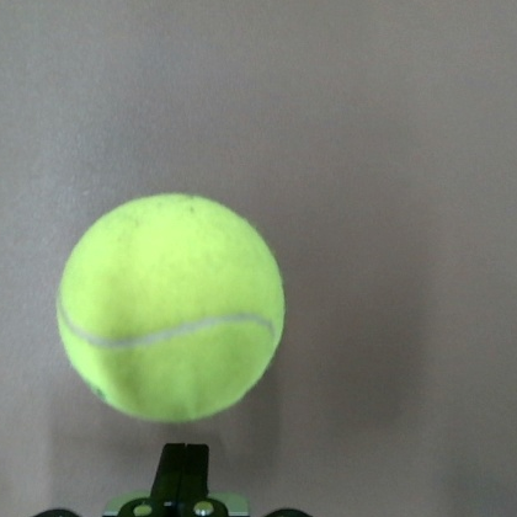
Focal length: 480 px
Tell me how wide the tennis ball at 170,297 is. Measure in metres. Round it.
0.07 metres.
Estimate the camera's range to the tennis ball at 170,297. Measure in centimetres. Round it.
14 centimetres.
